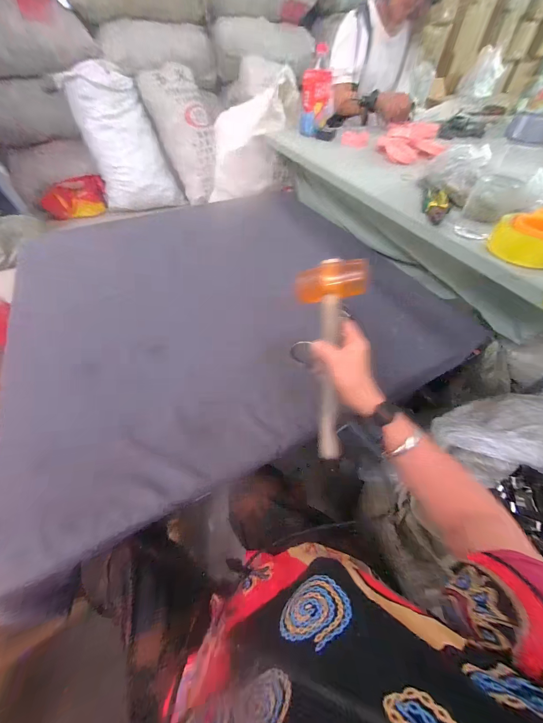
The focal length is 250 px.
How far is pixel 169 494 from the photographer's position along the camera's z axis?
1.301ft

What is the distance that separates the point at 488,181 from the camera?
0.430m

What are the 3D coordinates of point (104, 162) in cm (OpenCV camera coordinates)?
(-114.0, -136.0, 172.4)

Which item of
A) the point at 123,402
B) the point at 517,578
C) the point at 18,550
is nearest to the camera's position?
the point at 517,578

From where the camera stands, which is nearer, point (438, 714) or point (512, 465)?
point (438, 714)

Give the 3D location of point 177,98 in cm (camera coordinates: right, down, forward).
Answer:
(-62.2, -174.2, 167.4)

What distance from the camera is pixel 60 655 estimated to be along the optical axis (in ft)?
1.179

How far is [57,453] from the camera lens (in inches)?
15.82

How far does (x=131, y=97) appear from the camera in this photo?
1642mm

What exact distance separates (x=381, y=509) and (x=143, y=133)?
2.541m

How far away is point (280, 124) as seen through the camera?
0.962 m

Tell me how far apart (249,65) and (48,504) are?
9.318 ft

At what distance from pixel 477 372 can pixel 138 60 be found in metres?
2.888

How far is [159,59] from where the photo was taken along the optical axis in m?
1.848

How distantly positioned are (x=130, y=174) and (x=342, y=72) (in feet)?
4.995

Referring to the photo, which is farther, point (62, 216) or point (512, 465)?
point (62, 216)

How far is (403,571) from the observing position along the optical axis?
40.5 cm

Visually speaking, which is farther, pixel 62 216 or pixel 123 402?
pixel 62 216

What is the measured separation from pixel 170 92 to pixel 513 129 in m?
2.154

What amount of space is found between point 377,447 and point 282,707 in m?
0.250

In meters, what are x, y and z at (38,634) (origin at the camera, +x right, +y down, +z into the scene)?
(-0.341, 0.401, 0.370)

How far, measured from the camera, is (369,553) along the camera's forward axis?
430 mm

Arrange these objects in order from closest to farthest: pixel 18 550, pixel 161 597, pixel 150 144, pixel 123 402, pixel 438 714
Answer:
pixel 438 714, pixel 18 550, pixel 161 597, pixel 123 402, pixel 150 144
